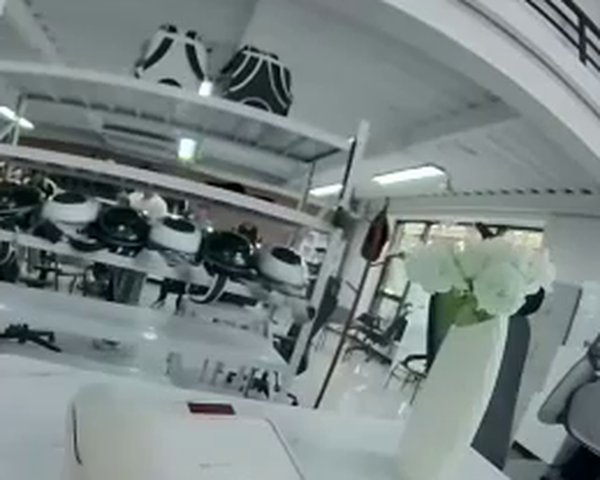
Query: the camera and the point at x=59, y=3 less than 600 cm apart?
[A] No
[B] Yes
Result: B
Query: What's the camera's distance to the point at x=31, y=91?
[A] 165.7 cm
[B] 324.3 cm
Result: A
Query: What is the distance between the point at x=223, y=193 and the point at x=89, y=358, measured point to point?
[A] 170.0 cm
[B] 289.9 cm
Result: A
